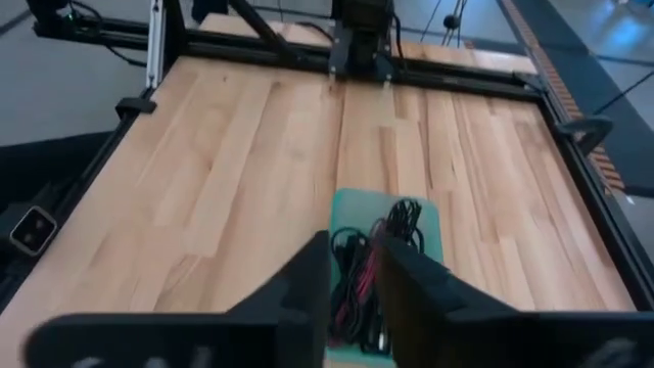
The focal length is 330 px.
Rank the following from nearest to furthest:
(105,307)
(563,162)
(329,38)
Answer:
1. (105,307)
2. (563,162)
3. (329,38)

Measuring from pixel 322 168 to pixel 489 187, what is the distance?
26.3 cm

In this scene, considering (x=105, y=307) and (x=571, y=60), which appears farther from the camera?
(x=571, y=60)

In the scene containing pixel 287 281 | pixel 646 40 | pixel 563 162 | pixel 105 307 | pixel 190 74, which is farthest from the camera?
pixel 646 40

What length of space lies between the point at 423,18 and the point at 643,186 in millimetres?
1874

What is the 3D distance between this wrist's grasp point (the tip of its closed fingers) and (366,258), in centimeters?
28.4

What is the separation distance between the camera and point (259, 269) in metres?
0.396

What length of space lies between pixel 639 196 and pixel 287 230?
2.185 m

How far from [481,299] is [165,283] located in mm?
389

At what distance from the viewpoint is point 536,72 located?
72.0 cm

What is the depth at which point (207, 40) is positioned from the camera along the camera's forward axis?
67.1 cm

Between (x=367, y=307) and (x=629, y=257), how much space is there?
1.231 feet

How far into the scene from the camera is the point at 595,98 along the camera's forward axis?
7.603 feet

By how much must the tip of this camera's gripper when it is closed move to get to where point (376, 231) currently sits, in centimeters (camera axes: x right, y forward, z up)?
(5.1, 29.4, -3.6)

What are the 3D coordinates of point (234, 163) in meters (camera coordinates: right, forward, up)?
(-0.137, 0.496, 0.035)

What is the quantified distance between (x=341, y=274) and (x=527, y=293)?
23.8 centimetres

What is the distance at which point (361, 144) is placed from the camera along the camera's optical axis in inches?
21.44

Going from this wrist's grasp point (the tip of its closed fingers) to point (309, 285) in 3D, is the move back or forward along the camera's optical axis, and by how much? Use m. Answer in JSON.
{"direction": "back", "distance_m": 0.041}

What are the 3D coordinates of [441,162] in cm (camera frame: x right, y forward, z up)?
(18.9, 53.7, 4.0)

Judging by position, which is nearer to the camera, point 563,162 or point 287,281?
point 287,281

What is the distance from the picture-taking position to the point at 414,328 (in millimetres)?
68

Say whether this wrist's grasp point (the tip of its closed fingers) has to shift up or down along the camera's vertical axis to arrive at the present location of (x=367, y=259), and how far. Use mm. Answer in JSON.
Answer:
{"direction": "down", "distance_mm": 65}

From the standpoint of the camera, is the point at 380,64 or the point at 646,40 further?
the point at 646,40

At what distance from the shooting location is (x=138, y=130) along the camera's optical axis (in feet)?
1.702

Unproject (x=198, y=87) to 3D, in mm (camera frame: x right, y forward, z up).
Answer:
(-230, 597, 180)

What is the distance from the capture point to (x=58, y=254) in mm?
385

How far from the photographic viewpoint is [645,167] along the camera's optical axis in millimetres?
1913
